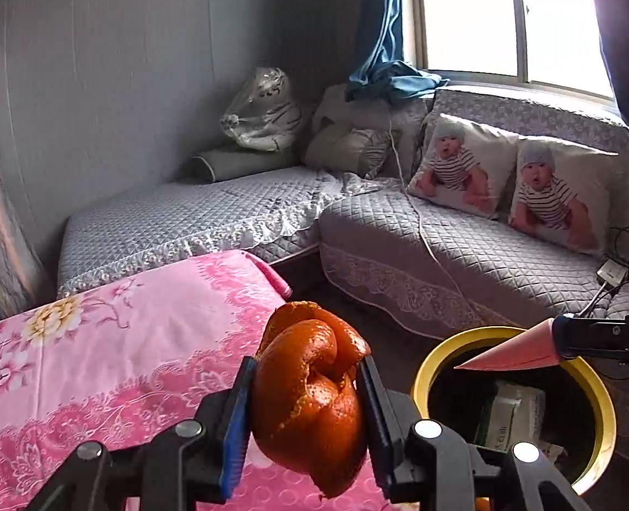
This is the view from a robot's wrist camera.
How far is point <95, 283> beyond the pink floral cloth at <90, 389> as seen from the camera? 51.7 centimeters
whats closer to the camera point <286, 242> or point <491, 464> point <491, 464>
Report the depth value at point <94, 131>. 142.3 centimeters
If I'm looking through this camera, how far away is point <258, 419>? 9.0 centimeters
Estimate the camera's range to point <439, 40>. 169.0 centimeters
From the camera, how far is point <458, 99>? 134.7 centimeters
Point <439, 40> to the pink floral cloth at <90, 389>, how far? 229.4 centimeters
